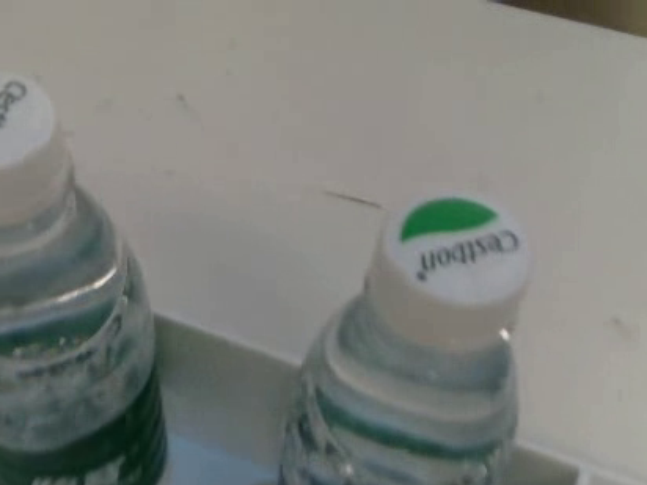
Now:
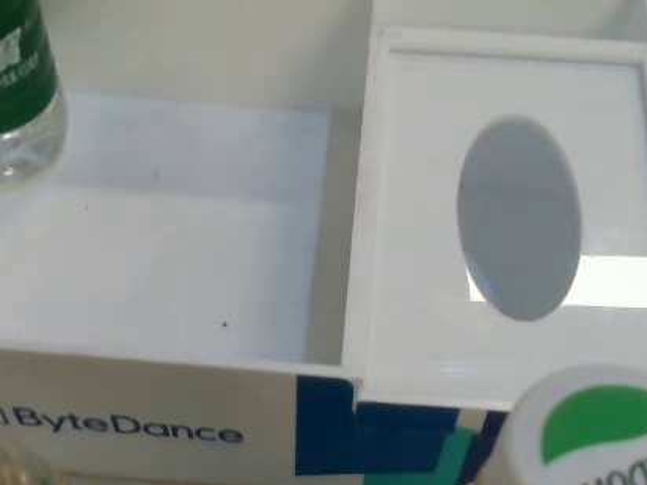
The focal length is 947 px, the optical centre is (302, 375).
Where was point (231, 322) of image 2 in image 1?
out of view
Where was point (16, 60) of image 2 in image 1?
[112, 481]
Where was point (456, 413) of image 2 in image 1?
out of view
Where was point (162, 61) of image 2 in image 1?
hidden
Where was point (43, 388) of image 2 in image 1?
out of view
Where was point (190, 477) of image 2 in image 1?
out of view
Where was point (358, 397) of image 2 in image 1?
out of view
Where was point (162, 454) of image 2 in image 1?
out of view
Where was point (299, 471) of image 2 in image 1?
out of view
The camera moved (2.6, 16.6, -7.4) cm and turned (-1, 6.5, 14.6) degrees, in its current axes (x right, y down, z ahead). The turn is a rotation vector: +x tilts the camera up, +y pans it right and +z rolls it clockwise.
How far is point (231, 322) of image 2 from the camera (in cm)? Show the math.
Match in image 1: out of view, so can't triangulate
Depth by eye: about 37.9 cm
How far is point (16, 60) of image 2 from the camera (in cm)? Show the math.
Match in image 1: (112, 481)
Lens distortion: small
Corrected for the turn = (112, 481) rotated by (1, -6.5, -14.6) degrees = (31, 527)
Shift in y = 527 - 60 = 467 px
Pixels from centre = 527 - 375 = 152 px
Depth = (focal length * move down - pixels from centre * move ahead) / shift = (947 * 16.6 - 152 * (-7.4)) / 467 = (15720.2 - (-1124.8)) / 467 = 16845 / 467 = 36.1 cm
